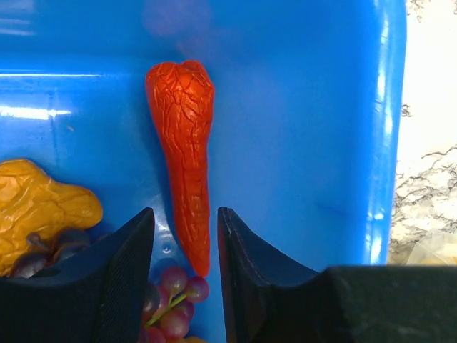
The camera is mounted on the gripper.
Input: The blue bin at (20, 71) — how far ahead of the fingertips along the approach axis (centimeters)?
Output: Roughly 7.1 cm
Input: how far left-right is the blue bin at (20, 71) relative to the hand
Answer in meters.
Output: Left: 0.091 m
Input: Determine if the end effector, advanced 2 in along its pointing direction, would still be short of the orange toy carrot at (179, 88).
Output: Yes
